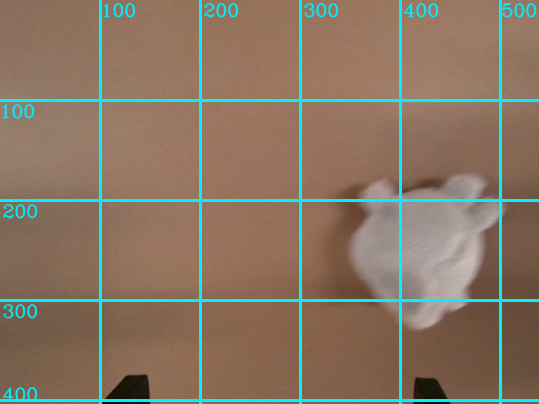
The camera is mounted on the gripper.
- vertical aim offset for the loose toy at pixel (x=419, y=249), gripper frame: 40 millimeters up
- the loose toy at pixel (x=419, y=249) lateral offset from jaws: 83 millimeters right
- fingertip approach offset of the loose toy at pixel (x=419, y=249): 137 millimeters
